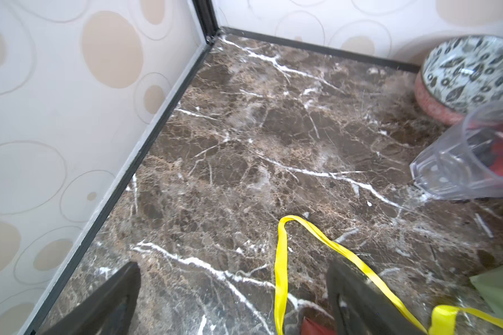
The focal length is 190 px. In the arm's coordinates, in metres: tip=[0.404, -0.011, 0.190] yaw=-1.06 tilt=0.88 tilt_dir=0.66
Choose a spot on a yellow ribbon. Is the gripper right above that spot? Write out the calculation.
Yellow ribbon: pixel (444, 313)
Spot straight below the gripper: (254, 259)
Error right in the image ≈ 0.203 m
Error up in the image ≈ -0.049 m
Image right, in the arm's axes = (cos(yaw), sin(yaw)) = (cos(-1.06), sin(-1.06)) = (0.489, -0.872)
Image up, in the arm's axes = (-sin(yaw), cos(yaw)) = (0.872, 0.489)
Move = error right · image right + error up · image up = 0.203 · (0.489, -0.872) + (-0.049) · (0.872, 0.489) = (0.057, -0.201) m
New position = tip + move = (0.404, -0.011) + (0.057, -0.201) = (0.461, -0.212) m
Length of the move = √(0.057² + (-0.201)²) = 0.209 m
Lined up (within 0.02 m)? 0.209 ≥ 0.02, so no
